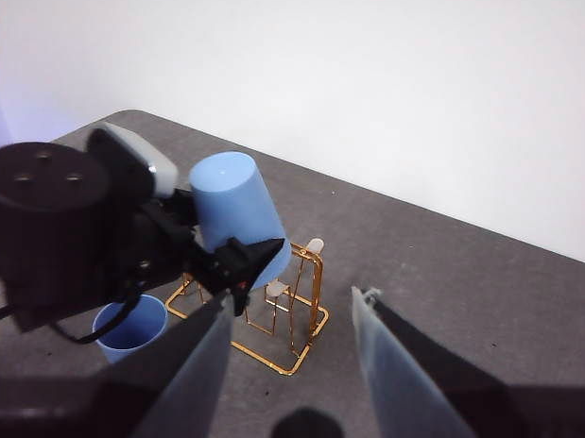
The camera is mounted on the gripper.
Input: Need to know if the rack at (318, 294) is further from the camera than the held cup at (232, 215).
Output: yes
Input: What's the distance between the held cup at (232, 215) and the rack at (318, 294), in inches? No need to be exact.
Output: 10 in
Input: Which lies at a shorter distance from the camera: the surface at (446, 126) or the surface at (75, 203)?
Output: the surface at (75, 203)
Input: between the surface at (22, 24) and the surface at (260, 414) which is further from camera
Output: the surface at (22, 24)
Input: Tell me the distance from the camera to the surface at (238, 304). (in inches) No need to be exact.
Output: 14 in
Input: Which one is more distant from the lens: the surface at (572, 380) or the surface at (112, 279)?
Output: the surface at (572, 380)
